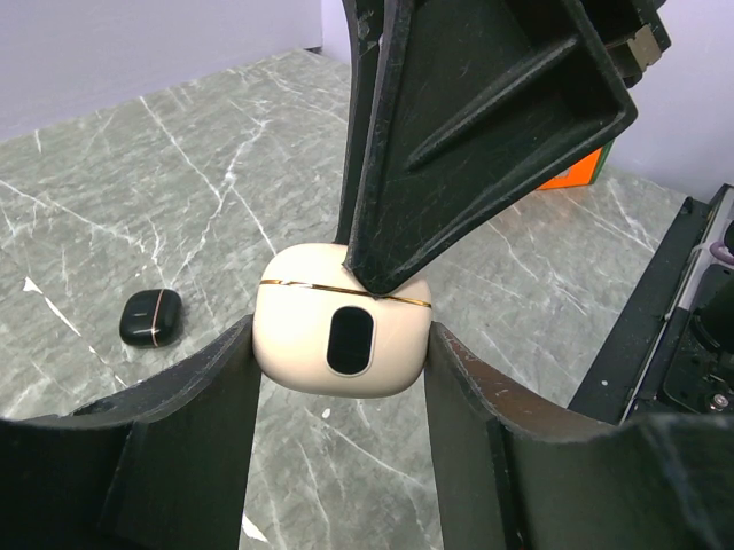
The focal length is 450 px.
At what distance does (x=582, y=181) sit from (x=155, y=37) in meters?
0.63

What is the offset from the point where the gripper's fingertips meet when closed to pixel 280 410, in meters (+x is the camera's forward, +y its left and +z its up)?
(0.176, 0.056, -0.079)

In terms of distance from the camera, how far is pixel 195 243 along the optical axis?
17.62 inches

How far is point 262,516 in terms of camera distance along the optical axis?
0.28 m

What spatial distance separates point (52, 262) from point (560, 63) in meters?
0.47

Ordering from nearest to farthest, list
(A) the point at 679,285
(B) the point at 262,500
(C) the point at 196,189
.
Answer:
(B) the point at 262,500 → (A) the point at 679,285 → (C) the point at 196,189

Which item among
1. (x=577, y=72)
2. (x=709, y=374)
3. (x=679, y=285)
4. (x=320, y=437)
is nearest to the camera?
(x=577, y=72)

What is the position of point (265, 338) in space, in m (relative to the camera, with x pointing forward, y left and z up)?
(0.124, 0.028, -0.017)

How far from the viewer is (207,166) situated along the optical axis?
546mm

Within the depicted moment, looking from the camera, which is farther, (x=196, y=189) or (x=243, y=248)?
(x=196, y=189)

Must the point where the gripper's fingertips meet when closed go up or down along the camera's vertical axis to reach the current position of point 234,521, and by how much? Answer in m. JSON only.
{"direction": "down", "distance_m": 0.043}

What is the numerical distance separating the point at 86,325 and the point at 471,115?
1.230 feet

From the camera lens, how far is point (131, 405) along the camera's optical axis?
0.08m

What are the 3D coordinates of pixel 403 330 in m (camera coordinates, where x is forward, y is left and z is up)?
(0.129, -0.011, -0.015)

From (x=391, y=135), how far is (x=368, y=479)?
248 millimetres

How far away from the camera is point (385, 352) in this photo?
0.419ft

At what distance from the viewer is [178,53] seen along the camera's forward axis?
68.8 cm

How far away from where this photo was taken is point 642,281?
448 millimetres

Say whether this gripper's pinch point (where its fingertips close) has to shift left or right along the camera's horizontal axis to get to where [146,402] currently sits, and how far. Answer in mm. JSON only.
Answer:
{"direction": "left", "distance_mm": 33}

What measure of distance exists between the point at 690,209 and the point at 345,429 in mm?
510

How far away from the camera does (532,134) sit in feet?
0.39

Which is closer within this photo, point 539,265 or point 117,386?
point 117,386

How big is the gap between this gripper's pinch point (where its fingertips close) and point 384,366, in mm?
25

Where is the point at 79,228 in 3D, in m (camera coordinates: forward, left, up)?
(0.456, 0.293, 0.051)

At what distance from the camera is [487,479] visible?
7.2 cm

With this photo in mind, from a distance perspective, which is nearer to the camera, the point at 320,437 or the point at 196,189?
the point at 320,437

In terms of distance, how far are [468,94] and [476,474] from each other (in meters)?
0.09
